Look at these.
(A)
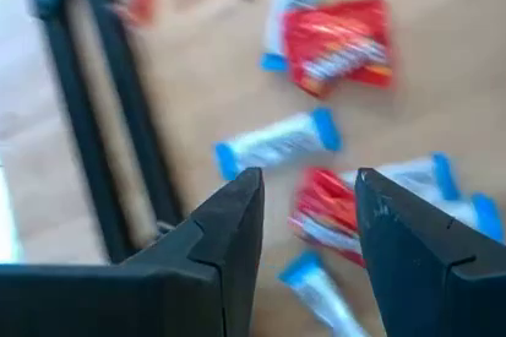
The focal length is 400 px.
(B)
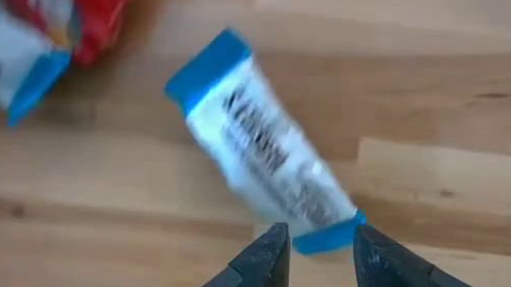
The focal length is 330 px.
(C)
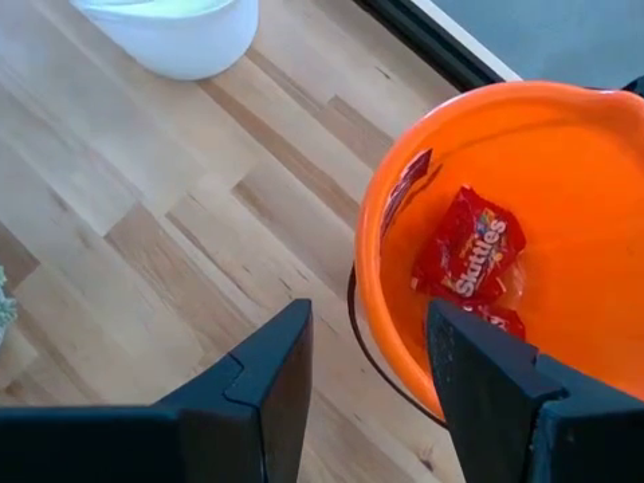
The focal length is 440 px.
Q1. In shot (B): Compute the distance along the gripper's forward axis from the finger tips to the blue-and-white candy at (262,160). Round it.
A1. 2cm.

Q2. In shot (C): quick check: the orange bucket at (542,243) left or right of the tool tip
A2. Right.

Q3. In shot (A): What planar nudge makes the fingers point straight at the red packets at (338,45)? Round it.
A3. Right: 3cm, up: 1cm.

